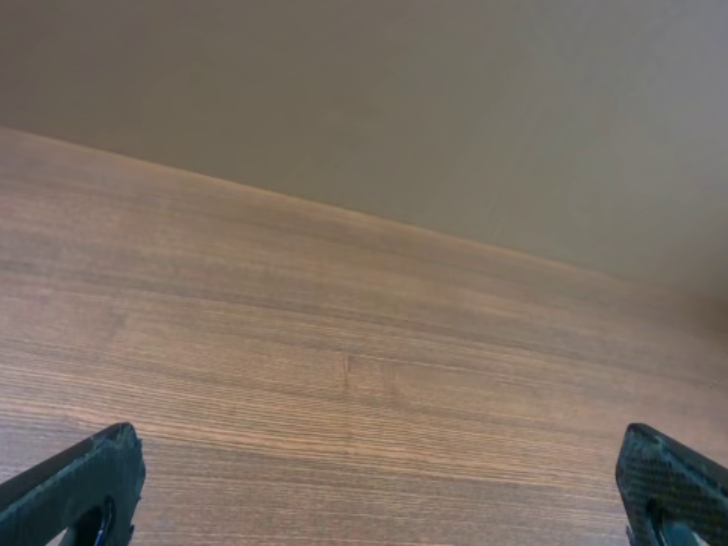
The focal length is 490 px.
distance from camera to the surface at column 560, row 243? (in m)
0.68 m

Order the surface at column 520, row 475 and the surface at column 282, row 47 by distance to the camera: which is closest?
The surface at column 520, row 475

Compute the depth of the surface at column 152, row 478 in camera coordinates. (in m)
0.26 m

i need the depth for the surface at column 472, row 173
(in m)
0.62 m

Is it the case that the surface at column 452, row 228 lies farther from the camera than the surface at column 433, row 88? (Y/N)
Y

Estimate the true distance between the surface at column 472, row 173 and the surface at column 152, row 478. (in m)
0.49 m

